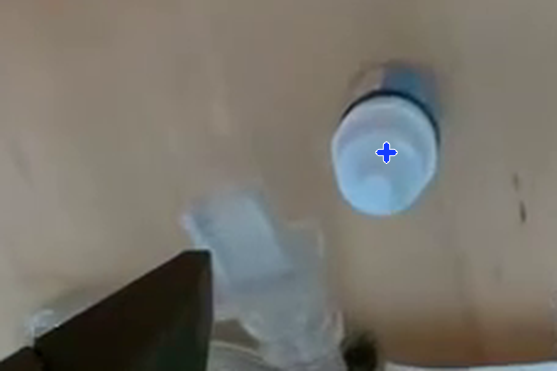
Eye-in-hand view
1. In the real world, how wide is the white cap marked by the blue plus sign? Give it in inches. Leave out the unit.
0.6
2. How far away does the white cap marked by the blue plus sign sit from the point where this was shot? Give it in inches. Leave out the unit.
4.8
